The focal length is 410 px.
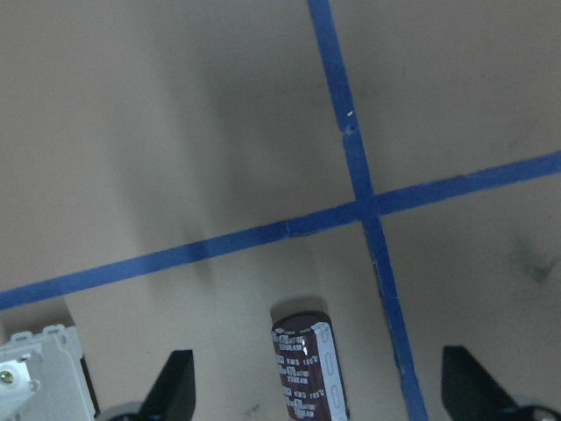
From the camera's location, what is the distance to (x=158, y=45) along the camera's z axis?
20.0 centimetres

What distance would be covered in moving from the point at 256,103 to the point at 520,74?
0.131 m

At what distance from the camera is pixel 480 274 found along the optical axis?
0.210 metres

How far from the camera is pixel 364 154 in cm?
20.4

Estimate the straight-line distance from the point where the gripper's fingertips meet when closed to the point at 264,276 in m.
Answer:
0.060

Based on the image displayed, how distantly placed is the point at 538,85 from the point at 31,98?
0.253 meters

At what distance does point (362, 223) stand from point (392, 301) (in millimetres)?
44

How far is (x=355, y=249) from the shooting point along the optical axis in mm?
209

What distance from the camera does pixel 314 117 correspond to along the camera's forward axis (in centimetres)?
20.2

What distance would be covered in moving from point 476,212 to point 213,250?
136 mm

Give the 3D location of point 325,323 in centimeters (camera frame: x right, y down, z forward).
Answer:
(2.0, 5.4, 19.4)

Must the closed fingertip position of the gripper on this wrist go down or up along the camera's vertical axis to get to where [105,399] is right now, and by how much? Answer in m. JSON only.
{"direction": "down", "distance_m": 0.045}

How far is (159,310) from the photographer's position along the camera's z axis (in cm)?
21.4

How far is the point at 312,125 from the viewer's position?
0.203 meters

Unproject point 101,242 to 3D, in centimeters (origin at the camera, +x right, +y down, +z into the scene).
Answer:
(-9.5, 1.7, 21.1)

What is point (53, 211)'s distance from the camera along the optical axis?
20.9 cm

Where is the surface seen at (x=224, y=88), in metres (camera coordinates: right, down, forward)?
(-0.030, -0.061, 0.202)

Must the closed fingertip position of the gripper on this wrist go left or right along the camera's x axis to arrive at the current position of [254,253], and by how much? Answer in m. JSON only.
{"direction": "left", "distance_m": 0.027}

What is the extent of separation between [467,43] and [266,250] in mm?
143

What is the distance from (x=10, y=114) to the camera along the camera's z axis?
20.5 centimetres

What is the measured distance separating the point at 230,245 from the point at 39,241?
0.328 feet

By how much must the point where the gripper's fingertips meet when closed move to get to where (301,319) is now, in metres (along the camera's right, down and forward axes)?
(-0.003, -0.004, 0.042)
